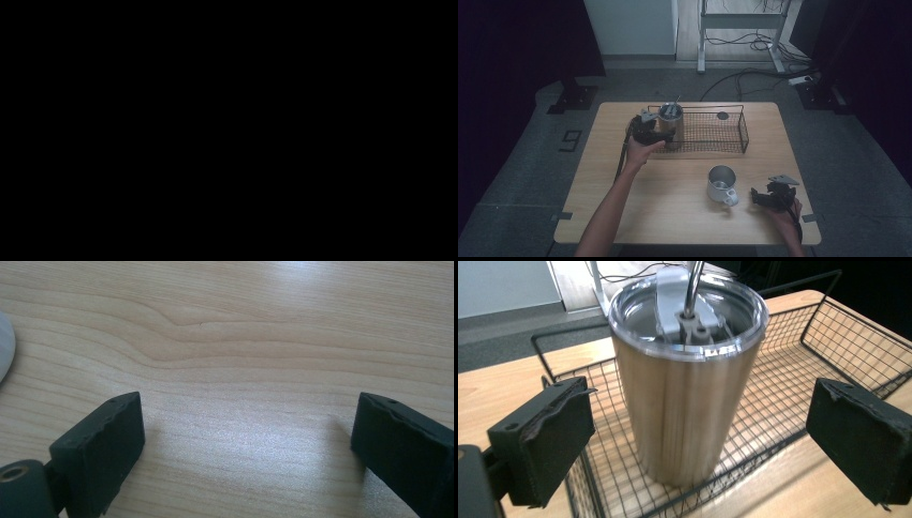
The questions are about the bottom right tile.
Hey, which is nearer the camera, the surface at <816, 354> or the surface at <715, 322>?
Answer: the surface at <715, 322>
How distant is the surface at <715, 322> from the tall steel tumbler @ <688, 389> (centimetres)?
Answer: It comes to 4.2 centimetres.
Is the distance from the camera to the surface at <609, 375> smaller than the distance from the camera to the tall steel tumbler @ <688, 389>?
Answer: No.
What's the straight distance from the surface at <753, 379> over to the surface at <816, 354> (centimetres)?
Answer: It comes to 12.8 centimetres.
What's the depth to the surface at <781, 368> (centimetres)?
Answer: Somewhere near 34.1 centimetres.
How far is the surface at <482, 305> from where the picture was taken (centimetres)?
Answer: That's 132.5 centimetres.
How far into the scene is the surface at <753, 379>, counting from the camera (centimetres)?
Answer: About 32.2 centimetres from the camera.
